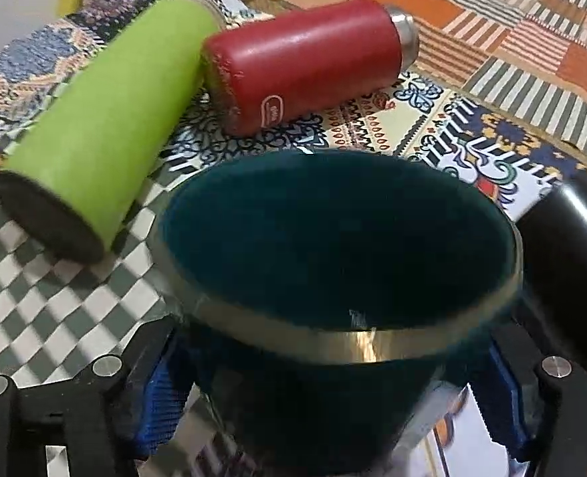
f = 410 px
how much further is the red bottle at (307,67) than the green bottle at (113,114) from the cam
3.0 centimetres
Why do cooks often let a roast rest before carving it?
Resting helps the meat hold on to its juices, so less runs out when it's cut.
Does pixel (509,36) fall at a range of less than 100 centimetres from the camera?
yes
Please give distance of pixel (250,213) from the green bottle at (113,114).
11.3 centimetres
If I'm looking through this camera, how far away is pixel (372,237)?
11.2 centimetres
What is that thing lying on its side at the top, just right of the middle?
A red bottle with a silvery end
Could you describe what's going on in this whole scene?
A large dark teal, cup-like object with a lighter rim fills the middle of the view, between the dark fingers of a gripper. Behind it, a lime green cylinder and a red bottle lie on their sides, and part of a black object shows at the right. The surface underneath is covered in a mix of patterns, including checks, stripes and ornate floral designs.
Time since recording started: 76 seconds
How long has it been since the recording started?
76 seconds
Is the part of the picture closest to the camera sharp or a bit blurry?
It's a bit blurry, especially around the rim of the large object in front.
